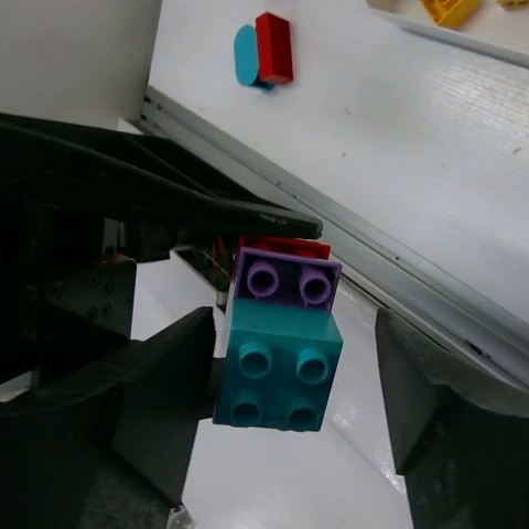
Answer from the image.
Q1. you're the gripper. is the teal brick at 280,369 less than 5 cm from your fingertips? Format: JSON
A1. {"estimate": true}

